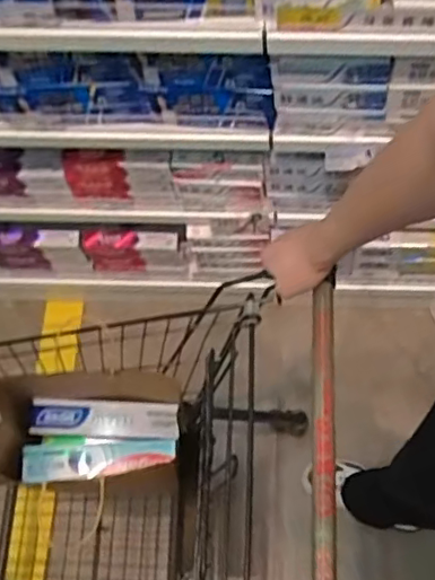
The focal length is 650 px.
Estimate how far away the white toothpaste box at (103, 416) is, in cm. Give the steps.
Edges: (30, 416), (178, 422)
Actual span ≈ 23.7 cm
Span in the image = sqrt((178 - 30)^2 + (422 - 416)^2) = 148 px
Distance = focal length * actual span / span in the image = 650 * 23.7 / 148 = 104.1 cm
